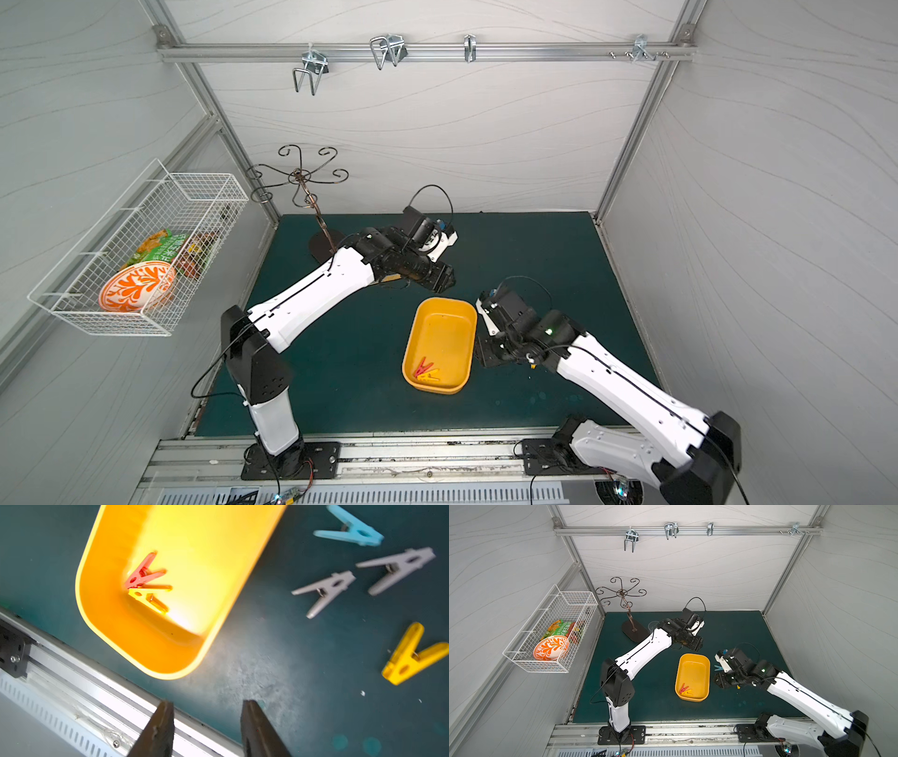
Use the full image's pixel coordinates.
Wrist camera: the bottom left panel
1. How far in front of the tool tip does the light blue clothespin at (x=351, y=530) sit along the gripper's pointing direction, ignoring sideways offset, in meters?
About 0.156 meters along the axis.
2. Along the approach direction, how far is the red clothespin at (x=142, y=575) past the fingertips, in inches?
Still 7.8 inches.
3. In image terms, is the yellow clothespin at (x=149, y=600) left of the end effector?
yes
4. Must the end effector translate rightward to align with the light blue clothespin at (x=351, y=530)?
yes
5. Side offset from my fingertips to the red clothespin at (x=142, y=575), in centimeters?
7.9 centimeters left or so.
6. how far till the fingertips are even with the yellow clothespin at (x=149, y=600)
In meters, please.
That'd be 0.182 meters.
